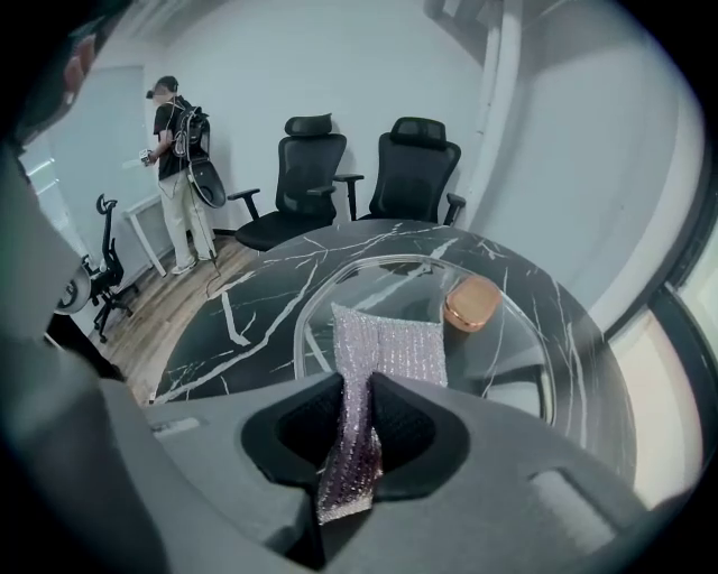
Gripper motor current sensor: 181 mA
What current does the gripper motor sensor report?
The gripper motor sensor reports 181 mA.
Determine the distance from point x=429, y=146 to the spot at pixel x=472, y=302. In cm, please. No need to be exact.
118 centimeters
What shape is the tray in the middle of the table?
Oval or rounded
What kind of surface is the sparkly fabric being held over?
A dark marble-patterned table
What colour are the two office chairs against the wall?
Black
